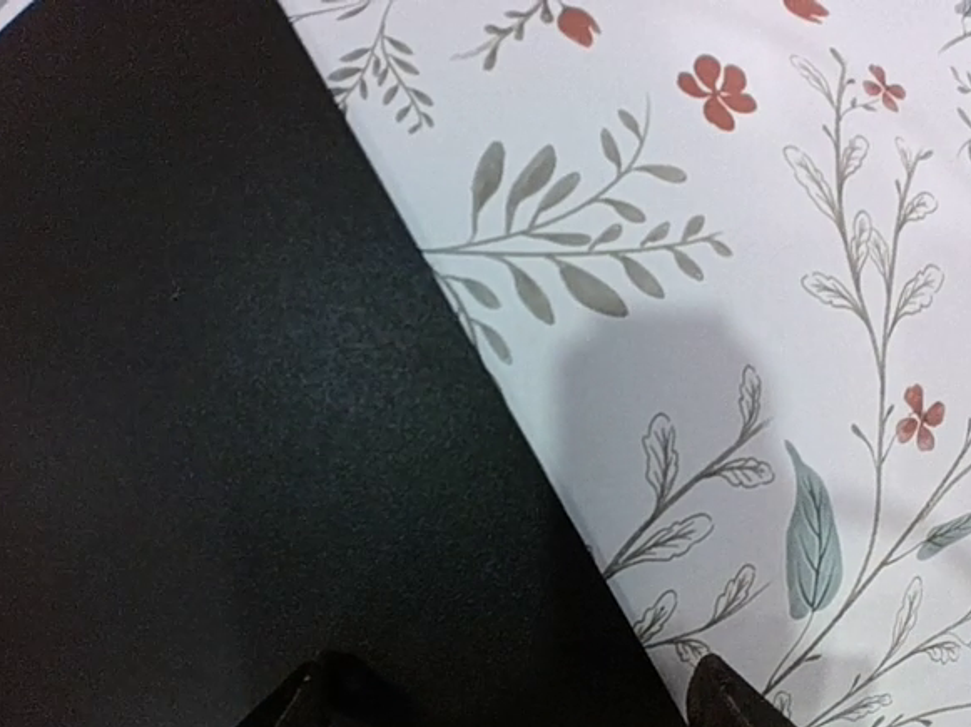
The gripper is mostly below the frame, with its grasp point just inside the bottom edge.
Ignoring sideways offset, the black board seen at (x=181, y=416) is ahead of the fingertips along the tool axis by 0.024 meters.
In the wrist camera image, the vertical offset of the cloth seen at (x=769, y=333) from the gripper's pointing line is 0.057 meters up.
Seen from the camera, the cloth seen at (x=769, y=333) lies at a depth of 0.097 meters.
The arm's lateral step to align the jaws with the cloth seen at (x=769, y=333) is 0.048 meters to the right.
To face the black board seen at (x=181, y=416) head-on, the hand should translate 0.062 meters to the left and 0.043 meters up.
